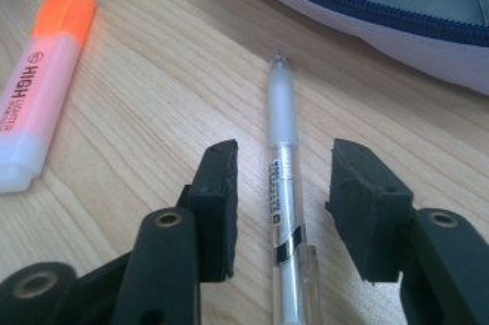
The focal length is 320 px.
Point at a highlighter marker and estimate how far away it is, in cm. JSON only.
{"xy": [6, 158], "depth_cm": 12.0}
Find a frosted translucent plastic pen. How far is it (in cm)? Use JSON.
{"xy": [296, 294], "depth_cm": 9.5}
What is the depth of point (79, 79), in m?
0.159
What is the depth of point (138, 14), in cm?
18.2
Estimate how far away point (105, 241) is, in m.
0.116
